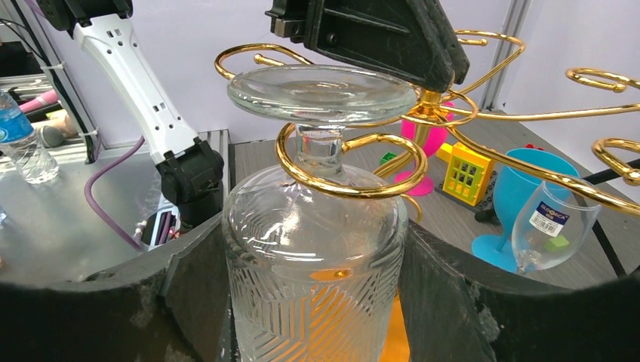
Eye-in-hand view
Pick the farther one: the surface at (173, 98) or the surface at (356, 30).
The surface at (173, 98).

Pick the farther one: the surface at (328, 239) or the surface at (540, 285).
The surface at (328, 239).

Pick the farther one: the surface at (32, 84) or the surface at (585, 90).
The surface at (32, 84).

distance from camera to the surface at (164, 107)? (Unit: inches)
17.8 inches.

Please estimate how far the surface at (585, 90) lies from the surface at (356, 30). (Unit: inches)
28.2 inches.

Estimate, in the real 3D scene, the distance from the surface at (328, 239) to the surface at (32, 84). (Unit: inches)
53.2 inches.

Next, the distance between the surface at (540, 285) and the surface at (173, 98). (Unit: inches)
31.6 inches.

